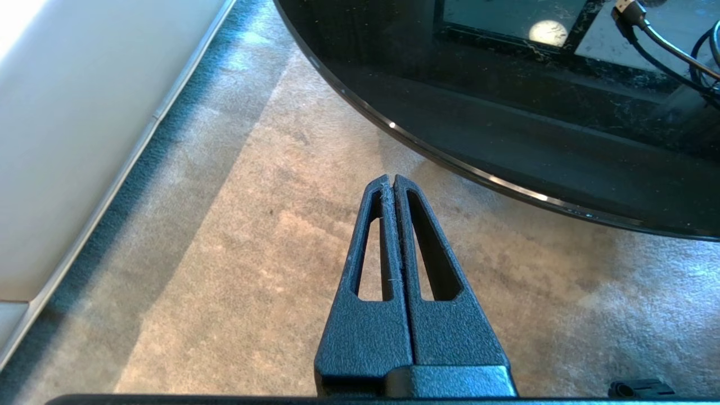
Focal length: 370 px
What's nearer the camera in this picture, the surface at <517, 32> or the surface at <635, 329>?
Answer: The surface at <517, 32>.
Does the surface at <279, 251> or the black table near <505, 141> sit farther from the camera?
Answer: The surface at <279, 251>.
What's the camera depth reading for the surface at <139, 338> (cm)?
Answer: 71.9 centimetres.
Guess how far the surface at <592, 361> is from the lens. In cm, please.
Answer: 61.9 centimetres.
I'm checking: the surface at <93, 250> further than 100 centimetres from the camera?
Answer: No.
distance camera the surface at <15, 180>
In cm, please.
Answer: 53.0 centimetres.
distance from the surface at <279, 251> to the black table near <505, 141> (cm)?
Answer: 55.1 centimetres.
